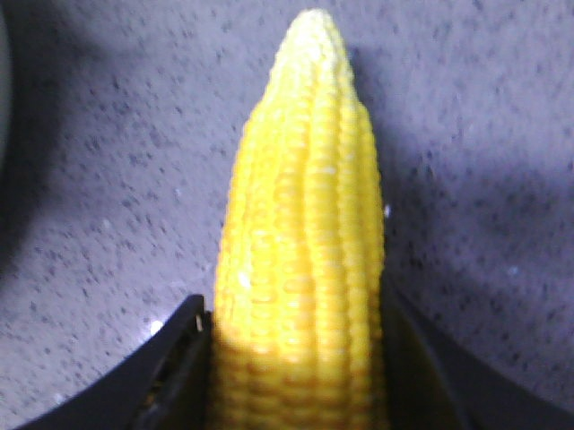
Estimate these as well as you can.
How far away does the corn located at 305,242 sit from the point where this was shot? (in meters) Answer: ~0.099 m.
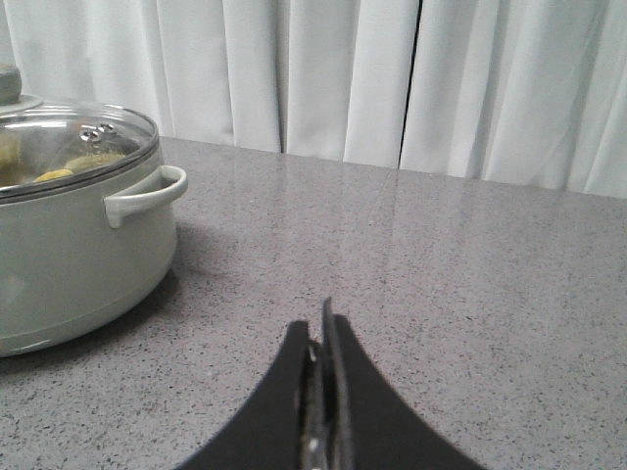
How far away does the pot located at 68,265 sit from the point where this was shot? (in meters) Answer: ~0.337 m.
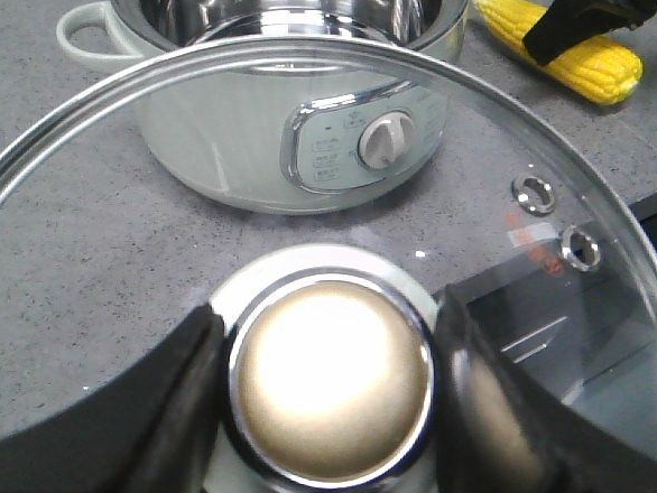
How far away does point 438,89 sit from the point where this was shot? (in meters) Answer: ~0.191 m.
